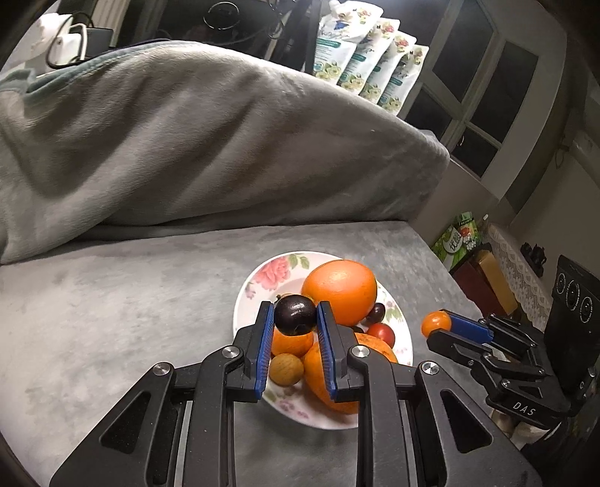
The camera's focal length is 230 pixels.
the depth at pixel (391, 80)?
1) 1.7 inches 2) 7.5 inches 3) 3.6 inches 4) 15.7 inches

4

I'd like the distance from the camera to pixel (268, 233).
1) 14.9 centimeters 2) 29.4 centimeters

2

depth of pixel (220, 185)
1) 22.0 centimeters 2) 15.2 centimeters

1

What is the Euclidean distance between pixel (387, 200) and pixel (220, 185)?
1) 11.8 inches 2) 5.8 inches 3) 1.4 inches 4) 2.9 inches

1

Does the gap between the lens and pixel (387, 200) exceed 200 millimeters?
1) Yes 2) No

1

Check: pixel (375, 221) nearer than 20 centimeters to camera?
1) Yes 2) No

2

